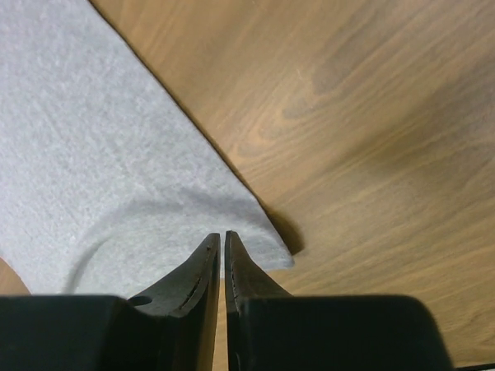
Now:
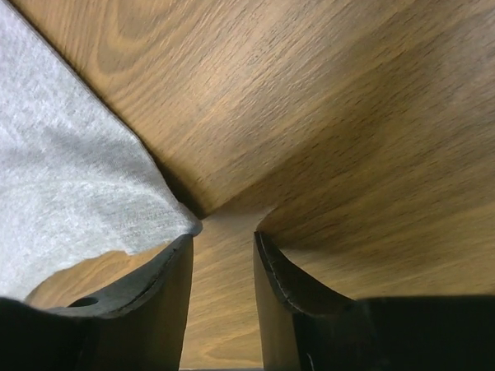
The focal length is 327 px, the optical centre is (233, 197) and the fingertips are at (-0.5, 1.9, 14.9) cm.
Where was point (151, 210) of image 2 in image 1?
[261, 246]
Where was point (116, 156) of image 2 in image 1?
[240, 209]
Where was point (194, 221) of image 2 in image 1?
[290, 256]
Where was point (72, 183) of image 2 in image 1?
[190, 227]
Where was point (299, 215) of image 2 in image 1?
[367, 252]
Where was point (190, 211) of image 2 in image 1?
[287, 248]
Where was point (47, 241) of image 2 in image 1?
[152, 272]
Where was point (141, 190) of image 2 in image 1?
[256, 232]
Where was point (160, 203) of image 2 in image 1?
[269, 242]
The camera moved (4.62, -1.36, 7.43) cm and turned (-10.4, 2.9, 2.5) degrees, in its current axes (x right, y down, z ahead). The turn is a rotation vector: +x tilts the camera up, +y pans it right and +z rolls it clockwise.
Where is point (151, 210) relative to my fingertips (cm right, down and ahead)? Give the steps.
In image 1: (261, 246)
Lens distortion: small
Without the rotation = (261, 246) rotated by (10.4, -2.9, -2.5) degrees = (245, 185)
Shift in x = 245 - 151 = 94 px
Pixels from centre = 245 - 233 = 12 px
Depth = (focal length * move right - pixels from centre * move ahead) / shift = (327 * 4.62 - 12 * 7.43) / 94 = (1510.74 - 89.16) / 94 = 1421.58 / 94 = 15.1 cm
Right of the camera = (x - centre x) * depth / focal length = (151 - 233) * 15.1 / 327 = -3.8 cm
Down from the camera = (y - centre y) * depth / focal length = (210 - 197) * 15.1 / 327 = 0.6 cm
From the fingertips = (right, down, depth) - fingertips = (-3.8, 0.6, 15.1) - (-0.5, 1.9, 14.9) = (-3.3, -1.3, 0.2) cm
Would closing now pinch that exact spot? maybe
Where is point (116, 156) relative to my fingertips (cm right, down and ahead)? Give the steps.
In image 1: (240, 209)
Lens distortion: small
Without the rotation = (240, 209) rotated by (10.4, -2.9, -2.5) degrees = (223, 149)
Shift in x = 223 - 116 = 107 px
Pixels from centre = 223 - 233 = -10 px
Depth = (focal length * move right - pixels from centre * move ahead) / shift = (327 * 4.62 - (-10) * 7.43) / 107 = (1510.74 - (-74.3)) / 107 = 1585.04 / 107 = 14.8 cm
Right of the camera = (x - centre x) * depth / focal length = (116 - 233) * 14.8 / 327 = -5.3 cm
Down from the camera = (y - centre y) * depth / focal length = (156 - 197) * 14.8 / 327 = -1.9 cm
From the fingertips = (right, down, depth) - fingertips = (-5.3, -1.9, 14.8) - (-0.5, 1.9, 14.9) = (-4.8, -3.8, -0.1) cm
Would closing now pinch that exact spot? no
